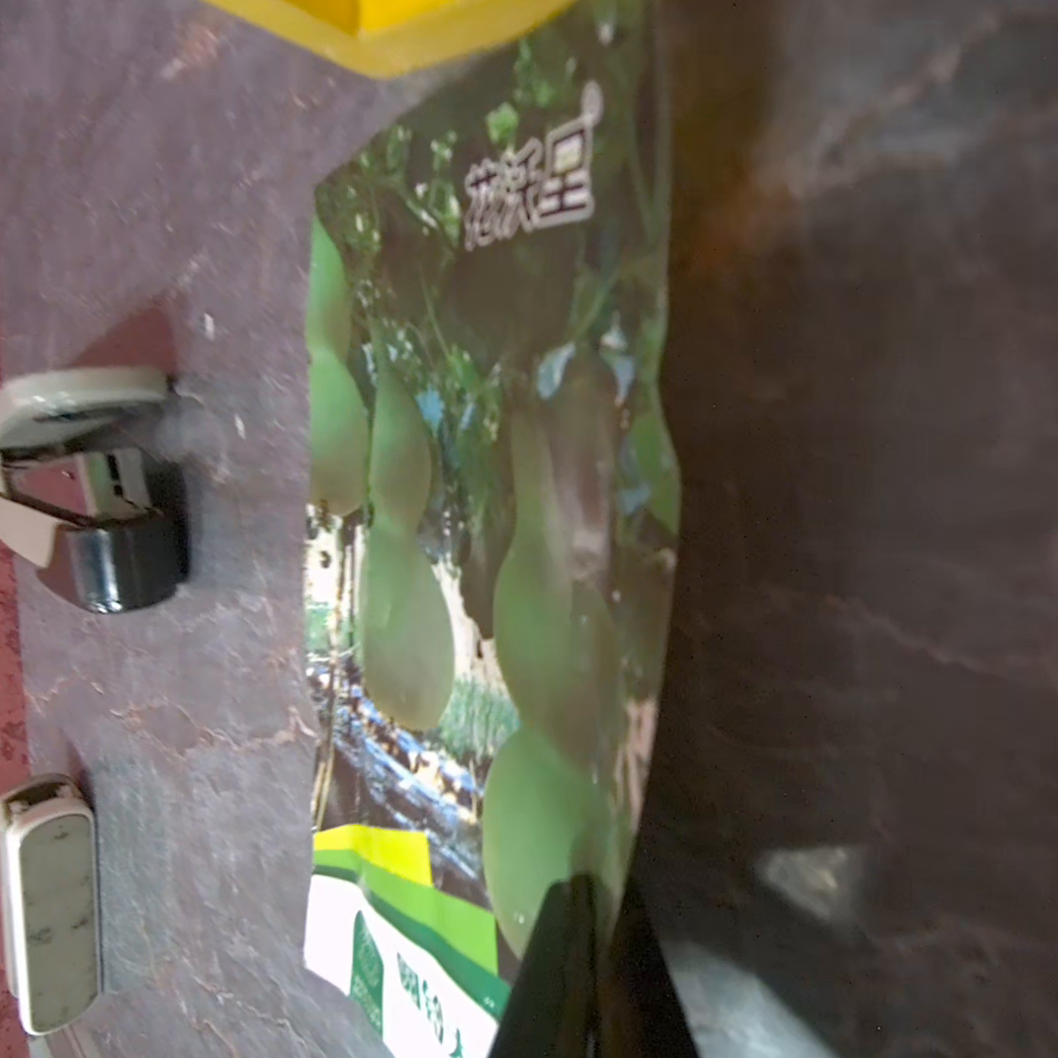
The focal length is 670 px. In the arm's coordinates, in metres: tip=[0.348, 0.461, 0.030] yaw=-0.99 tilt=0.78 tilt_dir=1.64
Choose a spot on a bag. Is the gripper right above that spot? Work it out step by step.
Bag: at (500, 535)
Spot straight below the gripper: (639, 879)
Error right in the picture ≈ -0.018 m
Error up in the picture ≈ 0.050 m
Picture right, in the arm's axes = (cos(yaw), sin(yaw)) = (cos(-0.99), sin(-0.99)) = (0.549, -0.836)
Picture up, in the arm's axes = (-sin(yaw), cos(yaw)) = (0.836, 0.549)
Move = error right · picture right + error up · picture up = -0.018 · (0.549, -0.836) + 0.050 · (0.836, 0.549) = (0.032, 0.042) m
Target = tip + move = (0.348, 0.461) + (0.032, 0.042) = (0.380, 0.503) m
Length of the move = √(0.032² + 0.042²) = 0.053 m
Lined up (within 0.02 m)? 0.053 ≥ 0.02, so no
